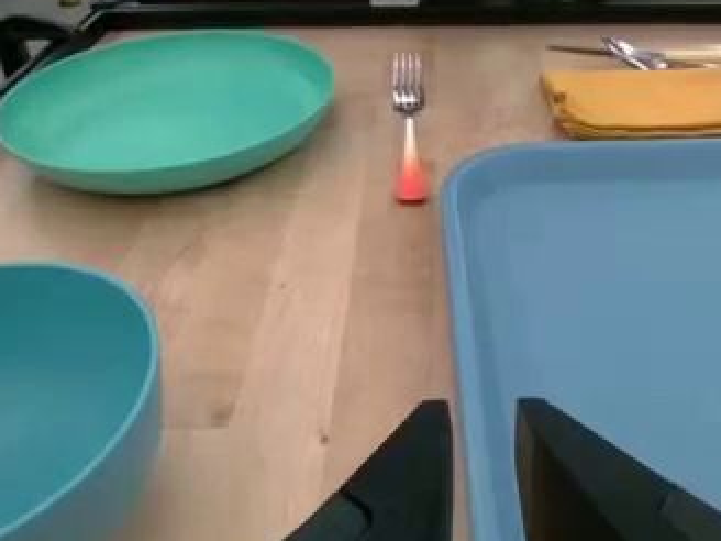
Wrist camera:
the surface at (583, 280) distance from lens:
408 millimeters
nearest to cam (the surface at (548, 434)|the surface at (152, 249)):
the surface at (548, 434)
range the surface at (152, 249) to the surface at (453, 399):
231 millimeters
